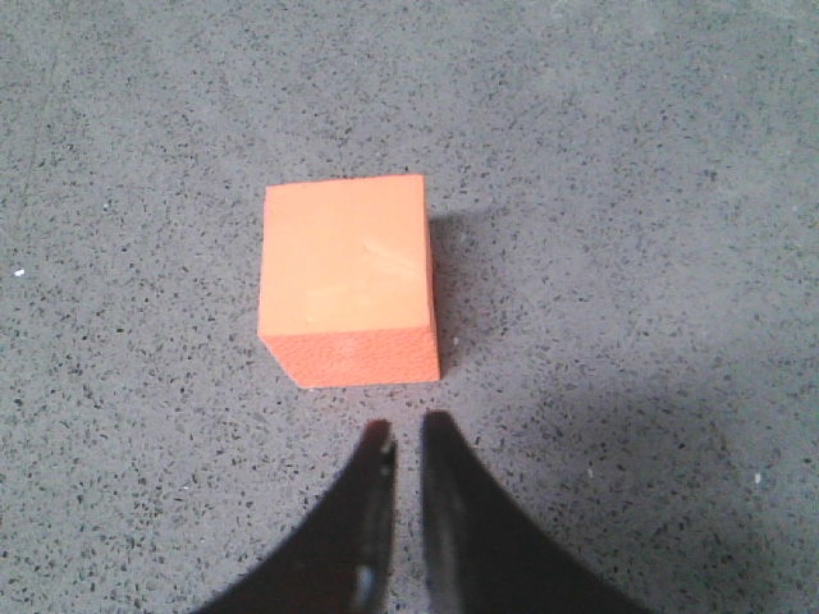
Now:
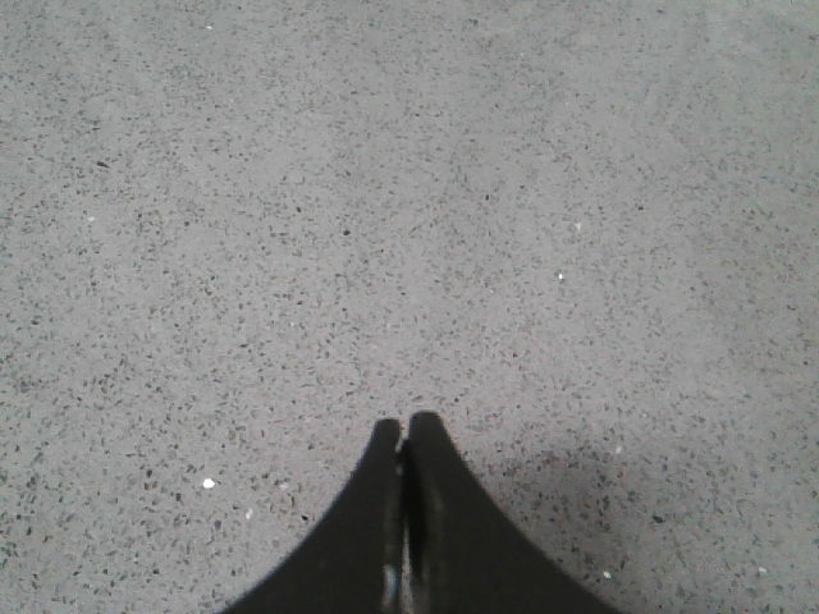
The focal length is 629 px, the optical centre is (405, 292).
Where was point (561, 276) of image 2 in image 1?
out of view
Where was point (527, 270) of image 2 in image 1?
out of view
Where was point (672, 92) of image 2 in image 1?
out of view
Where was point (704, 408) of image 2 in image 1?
out of view
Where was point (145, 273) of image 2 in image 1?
hidden
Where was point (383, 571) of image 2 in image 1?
on the gripper
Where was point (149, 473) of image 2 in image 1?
out of view
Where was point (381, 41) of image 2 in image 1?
[585, 209]
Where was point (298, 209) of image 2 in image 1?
hidden
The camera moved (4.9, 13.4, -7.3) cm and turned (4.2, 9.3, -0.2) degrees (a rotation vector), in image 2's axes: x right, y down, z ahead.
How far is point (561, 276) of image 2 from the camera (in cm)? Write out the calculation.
In image 1: out of view, so can't triangulate
Depth by eye ~ 29.9 cm
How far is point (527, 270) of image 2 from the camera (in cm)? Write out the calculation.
In image 1: out of view, so can't triangulate
Depth by eye ~ 30.0 cm
